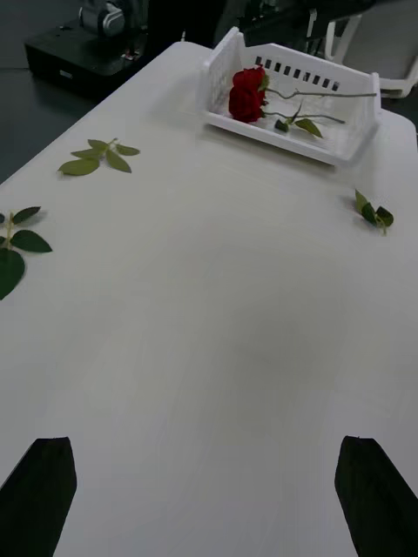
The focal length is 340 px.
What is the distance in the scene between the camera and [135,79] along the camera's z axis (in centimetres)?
82.6

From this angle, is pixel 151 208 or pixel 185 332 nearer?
pixel 185 332

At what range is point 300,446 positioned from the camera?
394 mm

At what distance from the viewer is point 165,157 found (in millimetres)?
669

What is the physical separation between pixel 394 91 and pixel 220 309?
2.11 m

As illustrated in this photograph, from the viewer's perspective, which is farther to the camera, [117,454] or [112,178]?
[112,178]

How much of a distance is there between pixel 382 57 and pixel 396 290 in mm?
1902

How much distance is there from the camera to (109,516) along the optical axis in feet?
1.07

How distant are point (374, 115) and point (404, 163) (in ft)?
0.66

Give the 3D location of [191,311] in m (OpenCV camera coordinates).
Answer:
(-0.022, 0.045, 0.475)

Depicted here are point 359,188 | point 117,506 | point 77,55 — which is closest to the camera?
point 117,506

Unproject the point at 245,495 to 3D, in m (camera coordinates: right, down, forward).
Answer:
(0.040, 0.229, 0.356)

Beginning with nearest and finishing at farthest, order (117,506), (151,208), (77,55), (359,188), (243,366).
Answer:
1. (117,506)
2. (243,366)
3. (151,208)
4. (359,188)
5. (77,55)

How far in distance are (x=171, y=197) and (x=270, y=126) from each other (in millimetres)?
343

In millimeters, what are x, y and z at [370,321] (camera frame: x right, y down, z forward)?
(249, 65, 518)

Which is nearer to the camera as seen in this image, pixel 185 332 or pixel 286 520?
pixel 286 520

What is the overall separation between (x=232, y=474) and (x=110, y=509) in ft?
0.42

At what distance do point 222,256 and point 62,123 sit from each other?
1.90 meters

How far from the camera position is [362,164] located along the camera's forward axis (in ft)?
2.54

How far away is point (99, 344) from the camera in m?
0.42

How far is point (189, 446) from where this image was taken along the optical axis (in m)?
0.37

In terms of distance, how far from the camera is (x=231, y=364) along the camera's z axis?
440 mm

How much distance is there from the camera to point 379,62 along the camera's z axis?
1877 mm
